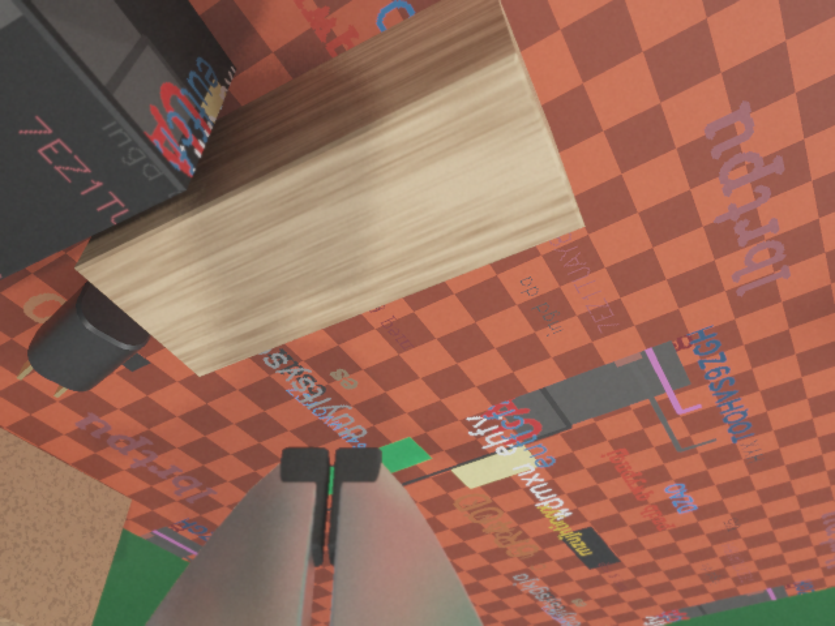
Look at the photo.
gripper lateral delta to the block near [346, 192]: Right 0.2 cm.
the block near [346, 192] depth along approach from the jaw tips: 4.5 cm.
the plug distance from lens: 19.0 cm.
the surface at [343, 408] distance (gripper tips): 13.5 cm.
distance camera to the surface at [427, 481]: 29.0 cm.
